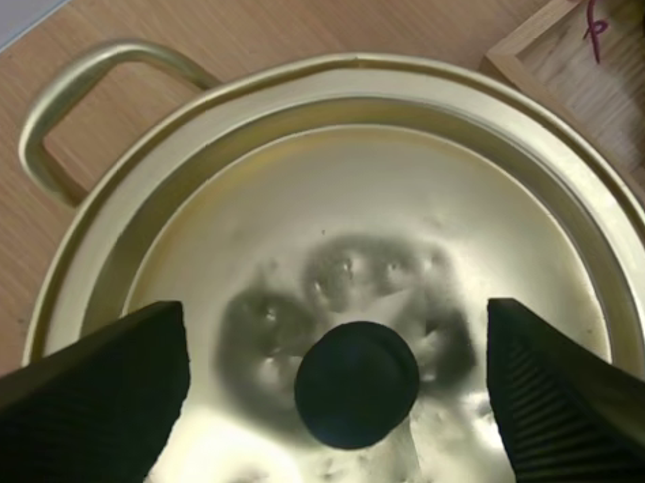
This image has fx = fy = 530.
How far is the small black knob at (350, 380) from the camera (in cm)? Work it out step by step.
True size ≈ 2.3 cm
Edges: (315, 344), (395, 425)
Size in the image = √((395 - 315)² + (425 - 344)²) = 114 px
Depth = focal length × true size / size in the image = 530 × 2.3 / 114 = 10.7 cm
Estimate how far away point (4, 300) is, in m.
0.21
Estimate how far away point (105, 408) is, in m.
0.09
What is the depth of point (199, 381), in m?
0.14
